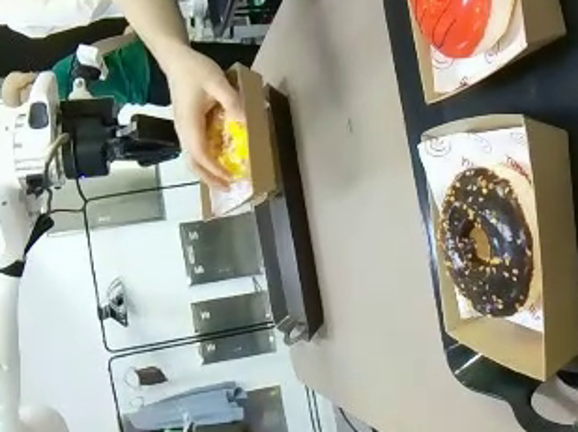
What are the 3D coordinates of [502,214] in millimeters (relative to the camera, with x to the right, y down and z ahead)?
(116, -2, 360)

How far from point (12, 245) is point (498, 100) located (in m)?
0.566

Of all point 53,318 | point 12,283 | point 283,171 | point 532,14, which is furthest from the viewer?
point 53,318

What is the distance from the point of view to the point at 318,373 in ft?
3.324

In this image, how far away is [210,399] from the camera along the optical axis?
4265mm

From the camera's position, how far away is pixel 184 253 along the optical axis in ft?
14.187

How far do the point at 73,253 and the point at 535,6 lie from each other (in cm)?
418.7

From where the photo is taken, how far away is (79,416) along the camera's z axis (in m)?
4.128

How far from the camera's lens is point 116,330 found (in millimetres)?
4213

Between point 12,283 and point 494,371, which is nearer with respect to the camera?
point 494,371

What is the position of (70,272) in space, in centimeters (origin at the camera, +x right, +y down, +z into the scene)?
(-140.6, 34.3, 419.5)

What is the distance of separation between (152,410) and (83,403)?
1.495 feet

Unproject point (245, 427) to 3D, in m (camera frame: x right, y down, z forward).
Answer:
(-0.300, 1.365, 4.271)

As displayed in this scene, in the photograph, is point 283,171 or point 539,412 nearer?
point 539,412

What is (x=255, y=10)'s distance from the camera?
313.4 cm

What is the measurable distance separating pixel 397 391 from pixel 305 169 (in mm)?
349

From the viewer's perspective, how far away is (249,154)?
0.695 metres

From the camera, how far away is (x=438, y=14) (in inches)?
15.39

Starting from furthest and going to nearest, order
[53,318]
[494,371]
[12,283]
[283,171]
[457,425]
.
[53,318], [283,171], [12,283], [457,425], [494,371]

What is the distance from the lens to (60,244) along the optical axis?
165.19 inches

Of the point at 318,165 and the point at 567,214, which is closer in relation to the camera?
the point at 567,214

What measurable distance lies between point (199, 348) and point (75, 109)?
12.081 feet

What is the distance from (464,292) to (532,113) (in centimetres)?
11.9
